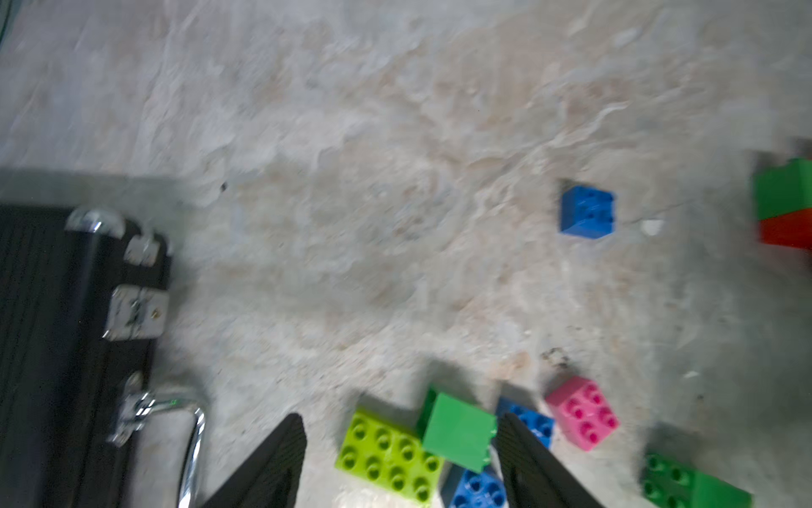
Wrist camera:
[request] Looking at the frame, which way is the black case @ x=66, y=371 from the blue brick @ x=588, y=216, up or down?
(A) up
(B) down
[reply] B
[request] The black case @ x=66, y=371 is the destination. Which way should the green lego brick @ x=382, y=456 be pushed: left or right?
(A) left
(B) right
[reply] A
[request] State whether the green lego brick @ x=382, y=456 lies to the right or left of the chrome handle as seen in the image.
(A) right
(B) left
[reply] A
